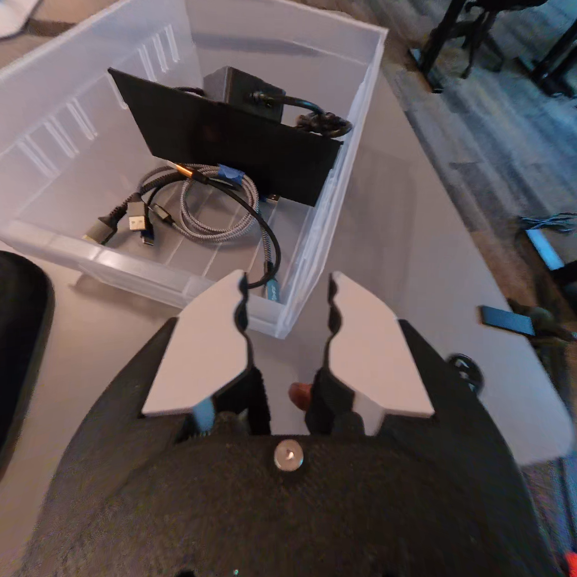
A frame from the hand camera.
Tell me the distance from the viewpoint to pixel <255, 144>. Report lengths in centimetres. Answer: About 20.6 cm.
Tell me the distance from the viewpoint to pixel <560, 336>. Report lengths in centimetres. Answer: About 66.9 cm.
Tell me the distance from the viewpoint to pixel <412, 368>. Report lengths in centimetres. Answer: About 7.4 cm.
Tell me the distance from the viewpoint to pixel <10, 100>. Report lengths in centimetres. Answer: About 14.5 cm.
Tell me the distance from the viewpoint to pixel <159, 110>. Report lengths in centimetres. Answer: About 20.8 cm.
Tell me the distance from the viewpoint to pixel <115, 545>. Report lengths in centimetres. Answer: About 3.9 cm.
